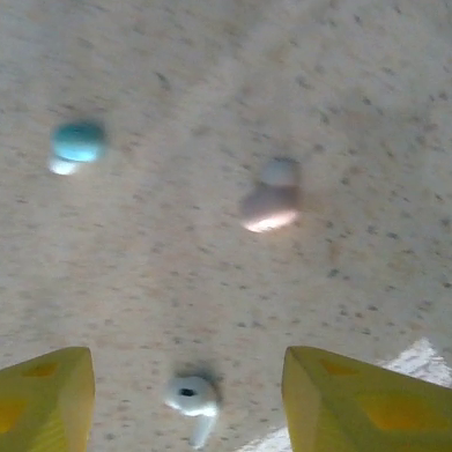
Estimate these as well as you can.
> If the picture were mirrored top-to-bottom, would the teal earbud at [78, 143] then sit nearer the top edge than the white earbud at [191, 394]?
no
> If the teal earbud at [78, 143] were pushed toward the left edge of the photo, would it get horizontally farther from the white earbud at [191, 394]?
yes
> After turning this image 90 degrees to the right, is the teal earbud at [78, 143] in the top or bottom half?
top
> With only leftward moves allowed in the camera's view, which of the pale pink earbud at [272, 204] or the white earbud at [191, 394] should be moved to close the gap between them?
the pale pink earbud
